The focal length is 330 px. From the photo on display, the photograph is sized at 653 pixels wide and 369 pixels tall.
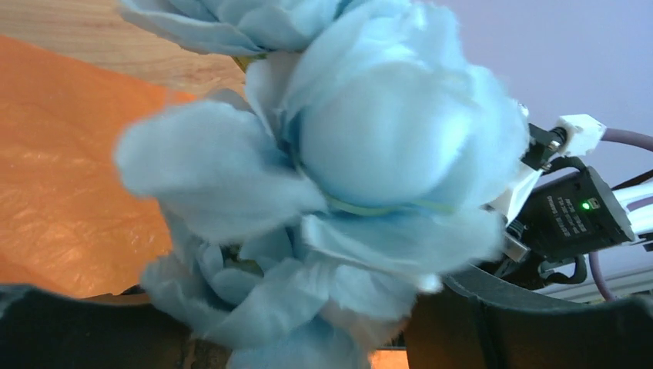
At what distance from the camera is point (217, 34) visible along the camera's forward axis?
77 millimetres

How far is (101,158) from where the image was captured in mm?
323

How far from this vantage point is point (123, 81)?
1.239 feet

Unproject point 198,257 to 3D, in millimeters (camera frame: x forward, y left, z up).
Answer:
(76, 31, -16)

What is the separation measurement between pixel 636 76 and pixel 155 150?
756 millimetres

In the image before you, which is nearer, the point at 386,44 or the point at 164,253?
the point at 386,44

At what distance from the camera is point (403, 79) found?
6.4 centimetres

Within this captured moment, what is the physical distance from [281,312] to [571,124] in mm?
178

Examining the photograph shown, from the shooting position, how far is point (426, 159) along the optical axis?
6.4cm

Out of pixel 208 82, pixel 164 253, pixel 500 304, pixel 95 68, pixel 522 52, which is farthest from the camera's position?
pixel 522 52

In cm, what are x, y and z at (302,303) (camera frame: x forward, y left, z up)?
(6.8, 0.6, -2.4)

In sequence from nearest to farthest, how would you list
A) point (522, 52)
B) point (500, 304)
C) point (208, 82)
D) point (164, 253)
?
point (500, 304) → point (164, 253) → point (208, 82) → point (522, 52)

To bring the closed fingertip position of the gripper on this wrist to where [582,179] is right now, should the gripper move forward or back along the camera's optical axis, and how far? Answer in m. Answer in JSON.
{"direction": "forward", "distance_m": 0.070}

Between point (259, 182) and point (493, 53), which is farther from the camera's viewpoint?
point (493, 53)

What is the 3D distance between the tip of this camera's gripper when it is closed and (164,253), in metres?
0.241

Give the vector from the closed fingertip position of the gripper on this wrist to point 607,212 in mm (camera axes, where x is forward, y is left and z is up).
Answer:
(59, -176, 2)

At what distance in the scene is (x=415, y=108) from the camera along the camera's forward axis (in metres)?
0.063

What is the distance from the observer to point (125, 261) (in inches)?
11.68

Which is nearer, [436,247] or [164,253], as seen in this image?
[436,247]

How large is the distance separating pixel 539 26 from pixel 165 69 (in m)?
0.639

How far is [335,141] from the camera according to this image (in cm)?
6.5

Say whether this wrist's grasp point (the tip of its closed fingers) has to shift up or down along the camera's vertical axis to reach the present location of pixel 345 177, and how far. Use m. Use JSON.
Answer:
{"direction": "up", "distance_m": 0.019}

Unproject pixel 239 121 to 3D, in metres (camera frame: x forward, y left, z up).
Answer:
(0.066, 0.019, 0.013)

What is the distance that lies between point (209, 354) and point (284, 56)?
0.067 m

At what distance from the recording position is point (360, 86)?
64mm

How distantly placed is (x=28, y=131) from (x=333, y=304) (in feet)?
1.161
